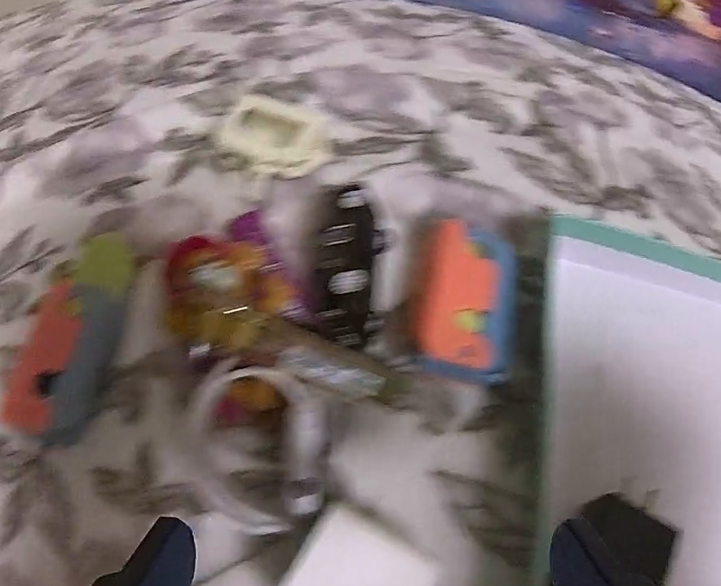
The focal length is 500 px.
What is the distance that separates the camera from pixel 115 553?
6.17 inches

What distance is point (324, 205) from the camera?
249 millimetres

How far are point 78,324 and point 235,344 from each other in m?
0.089

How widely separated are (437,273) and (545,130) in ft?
0.520

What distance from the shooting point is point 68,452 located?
0.176 m

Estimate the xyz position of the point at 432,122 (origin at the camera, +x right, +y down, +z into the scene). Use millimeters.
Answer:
(42, -104, 290)

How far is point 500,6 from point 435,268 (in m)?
0.307

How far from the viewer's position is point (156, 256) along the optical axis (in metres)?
0.229

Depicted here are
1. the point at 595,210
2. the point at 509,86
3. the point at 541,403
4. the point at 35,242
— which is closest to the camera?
the point at 541,403

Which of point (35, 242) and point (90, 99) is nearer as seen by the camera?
point (35, 242)

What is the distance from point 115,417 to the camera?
186mm

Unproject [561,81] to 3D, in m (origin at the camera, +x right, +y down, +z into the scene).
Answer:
(0.147, -0.166, 0.334)

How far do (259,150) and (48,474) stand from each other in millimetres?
176

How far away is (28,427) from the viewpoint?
0.161 meters

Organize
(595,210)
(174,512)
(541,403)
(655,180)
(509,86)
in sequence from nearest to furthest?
(174,512)
(541,403)
(595,210)
(655,180)
(509,86)

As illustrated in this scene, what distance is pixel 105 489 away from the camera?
0.558 feet

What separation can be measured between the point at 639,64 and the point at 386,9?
228 millimetres

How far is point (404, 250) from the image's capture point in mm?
236

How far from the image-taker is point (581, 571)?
0.264ft

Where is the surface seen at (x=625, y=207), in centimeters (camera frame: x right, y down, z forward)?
(15.6, -5.7, 26.8)

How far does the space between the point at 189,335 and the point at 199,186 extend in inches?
3.91

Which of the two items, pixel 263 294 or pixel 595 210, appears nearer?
pixel 263 294

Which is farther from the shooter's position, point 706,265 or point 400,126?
point 400,126
